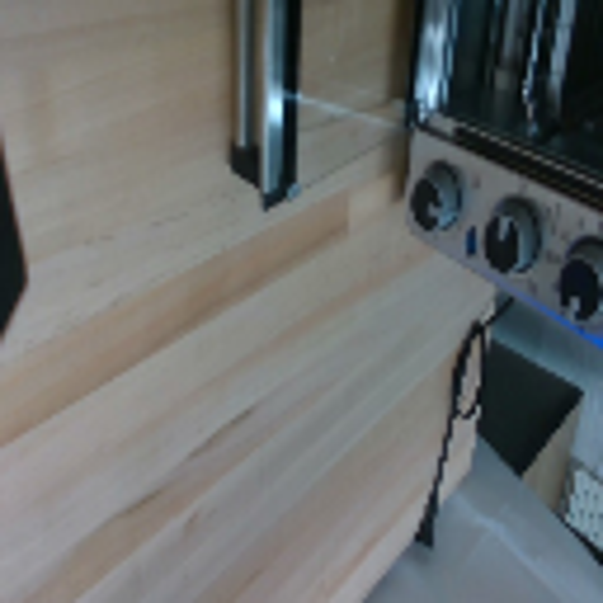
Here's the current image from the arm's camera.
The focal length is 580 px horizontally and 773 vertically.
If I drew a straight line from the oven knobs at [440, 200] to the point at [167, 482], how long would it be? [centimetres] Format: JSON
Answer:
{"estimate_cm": 26.6}
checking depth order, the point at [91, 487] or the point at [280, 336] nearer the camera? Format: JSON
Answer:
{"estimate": "point at [91, 487]"}
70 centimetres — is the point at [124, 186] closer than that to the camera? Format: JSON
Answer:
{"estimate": true}
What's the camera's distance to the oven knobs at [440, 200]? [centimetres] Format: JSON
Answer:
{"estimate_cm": 46.5}
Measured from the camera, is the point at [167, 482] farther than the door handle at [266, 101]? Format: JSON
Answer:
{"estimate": true}
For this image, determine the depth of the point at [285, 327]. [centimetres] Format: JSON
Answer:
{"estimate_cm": 47.8}
